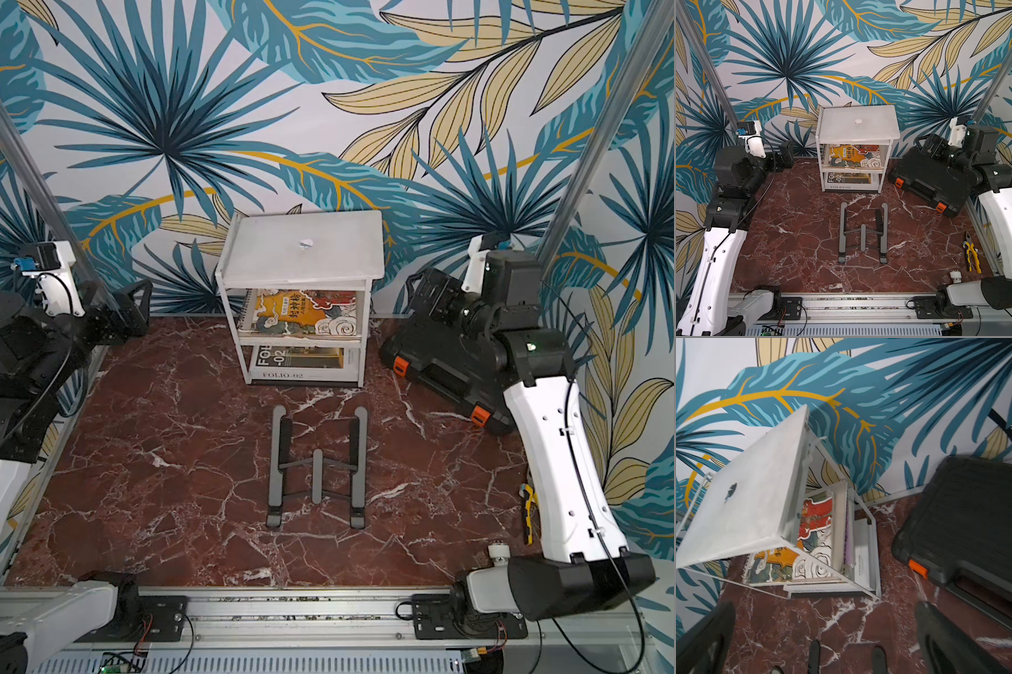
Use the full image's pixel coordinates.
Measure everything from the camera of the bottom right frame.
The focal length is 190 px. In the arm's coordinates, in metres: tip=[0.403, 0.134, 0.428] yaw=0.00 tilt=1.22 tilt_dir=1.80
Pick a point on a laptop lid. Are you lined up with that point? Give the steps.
Laptop lid: pixel (745, 500)
Going straight down, the gripper lands at: (936, 656)
Gap right in the image ~ -0.150 m
Gap up in the image ~ 0.152 m
Image right, in the arm's axes = (cos(yaw), sin(yaw)) = (cos(0.00), sin(0.00)) = (1.000, 0.000)
Image up, in the arm's axes = (-sin(yaw), cos(yaw)) = (0.000, 1.000)
Move = gap right * image right + gap up * image up = -0.150 * (1.000, 0.000) + 0.152 * (0.000, 1.000) = (-0.150, 0.152) m
Target = tip + move = (0.403, 0.134) + (-0.150, 0.152) = (0.253, 0.286) m
Distance to move = sqrt((-0.150)**2 + 0.152**2) = 0.214 m
Lined up (within 0.02 m)? 0.214 >= 0.02, so no
